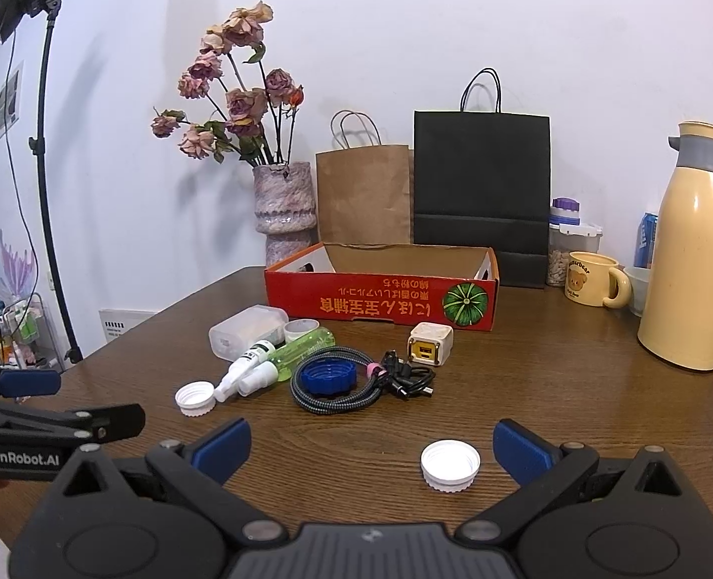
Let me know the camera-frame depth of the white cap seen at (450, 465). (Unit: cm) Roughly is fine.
~22 centimeters
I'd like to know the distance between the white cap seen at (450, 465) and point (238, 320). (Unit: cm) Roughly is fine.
~31 centimeters
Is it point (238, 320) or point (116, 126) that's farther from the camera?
Point (116, 126)
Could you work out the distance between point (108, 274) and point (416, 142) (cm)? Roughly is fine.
~113 centimeters
